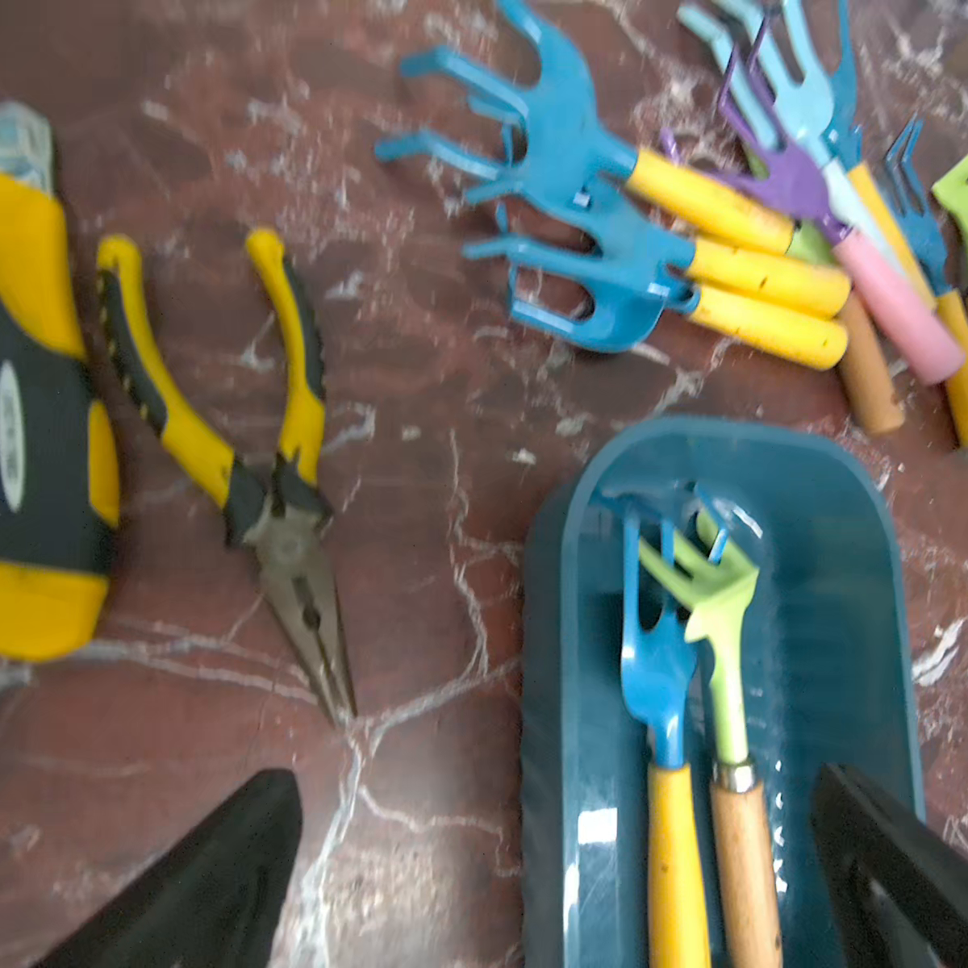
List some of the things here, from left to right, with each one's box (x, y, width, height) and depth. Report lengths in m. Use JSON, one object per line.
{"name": "yellow black pliers", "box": [98, 228, 258, 496], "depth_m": 0.182}
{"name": "blue plastic bin", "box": [521, 418, 401, 550], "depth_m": 0.256}

